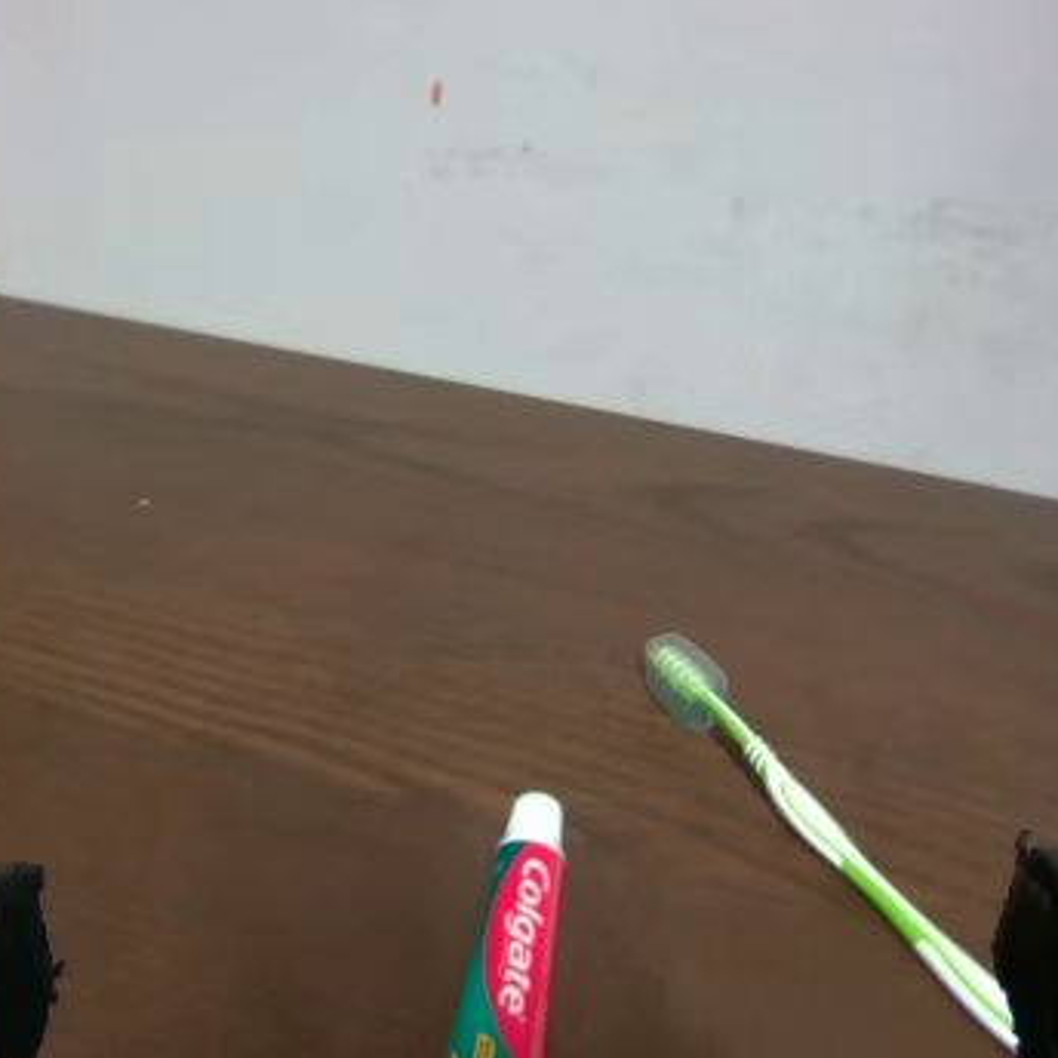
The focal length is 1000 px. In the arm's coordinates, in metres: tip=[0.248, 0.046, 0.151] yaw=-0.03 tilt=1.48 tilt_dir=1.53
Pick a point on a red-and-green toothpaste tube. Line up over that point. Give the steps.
Red-and-green toothpaste tube: at (493, 1028)
Spot straight below the gripper: below the image
Gap right in the image ~ 0.019 m
Gap up in the image ~ 0.084 m
Image right, in the arm's axes = (cos(yaw), sin(yaw)) = (cos(-0.03), sin(-0.03)) = (1.000, -0.030)
Image up, in the arm's axes = (-sin(yaw), cos(yaw)) = (0.030, 1.000)
Move = gap right * image right + gap up * image up = 0.019 * (1.000, -0.030) + 0.084 * (0.030, 1.000) = (0.022, 0.083) m
New position = tip + move = (0.248, 0.046) + (0.022, 0.083) = (0.270, 0.129) m
Distance to move = sqrt(0.022**2 + 0.083**2) = 0.086 m
Lined up before the move (within 0.02 m)? 0.086 >= 0.02, so no
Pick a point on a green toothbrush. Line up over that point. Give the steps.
Green toothbrush: at (687, 678)
Spot straight below the gripper: below the image
Gap right in the image ~ 0.086 m
Gap up in the image ~ 0.226 m
Image right, in the arm's axes = (cos(yaw), sin(yaw)) = (cos(-0.03), sin(-0.03)) = (1.000, -0.030)
Image up, in the arm's axes = (-sin(yaw), cos(yaw)) = (0.030, 1.000)
Move = gap right * image right + gap up * image up = 0.086 * (1.000, -0.030) + 0.226 * (0.030, 1.000) = (0.093, 0.223) m
New position = tip + move = (0.248, 0.046) + (0.093, 0.223) = (0.341, 0.269) m
Distance to move = sqrt(0.093**2 + 0.223**2) = 0.242 m
Lined up before the move (within 0.02 m)? 0.242 >= 0.02, so no
